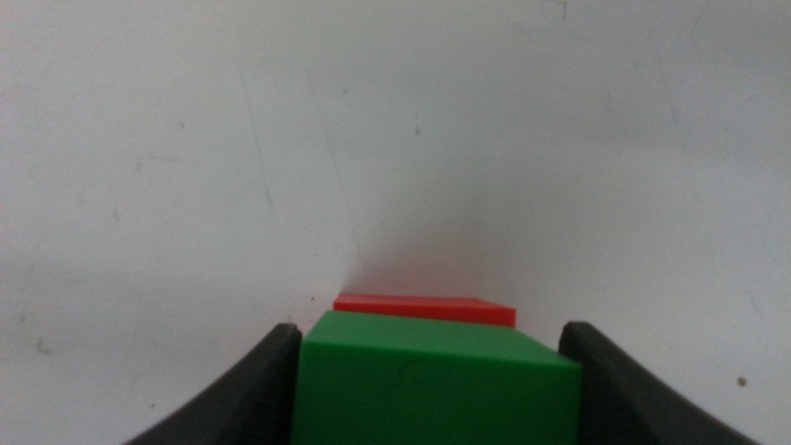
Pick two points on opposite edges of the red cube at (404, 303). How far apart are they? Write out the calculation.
Actual span: about 6.3 cm
Edge pixels: (337, 297), (515, 315)
Apparent span = sqrt((515 - 337)^2 + (315 - 297)^2) = 179 px
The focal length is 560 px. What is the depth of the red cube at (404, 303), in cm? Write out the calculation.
Distance = focal length * actual span / apparent span = 560 * 6.3 / 179 = 19.7 cm
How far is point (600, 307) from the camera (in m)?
0.205
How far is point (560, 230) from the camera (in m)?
0.205
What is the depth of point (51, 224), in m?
0.190
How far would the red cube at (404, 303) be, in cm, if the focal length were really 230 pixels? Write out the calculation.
Distance = focal length * actual span / apparent span = 230 * 6.3 / 179 = 8.1 cm
